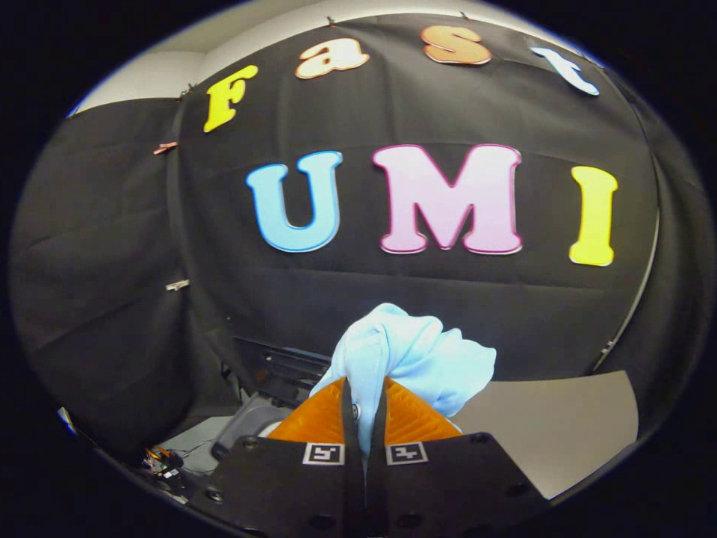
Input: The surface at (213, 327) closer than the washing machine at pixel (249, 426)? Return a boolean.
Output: false
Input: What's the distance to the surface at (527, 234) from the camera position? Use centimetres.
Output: 48.5
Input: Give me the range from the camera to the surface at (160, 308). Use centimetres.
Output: 77.0
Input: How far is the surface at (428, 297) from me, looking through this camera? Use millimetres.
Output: 634
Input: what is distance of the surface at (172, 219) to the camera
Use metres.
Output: 0.802
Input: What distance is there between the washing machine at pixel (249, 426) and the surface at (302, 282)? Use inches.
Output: 20.3
